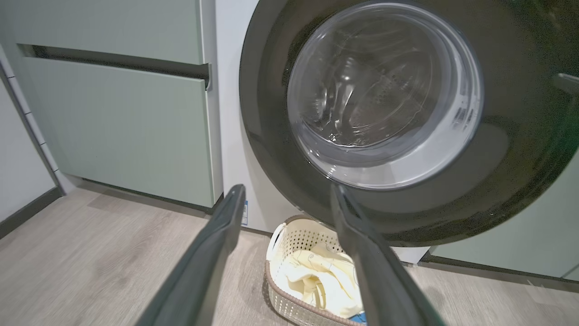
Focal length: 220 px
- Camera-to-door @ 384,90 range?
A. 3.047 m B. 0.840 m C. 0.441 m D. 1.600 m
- C
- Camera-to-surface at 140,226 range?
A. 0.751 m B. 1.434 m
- A
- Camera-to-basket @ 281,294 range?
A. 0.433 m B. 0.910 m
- A
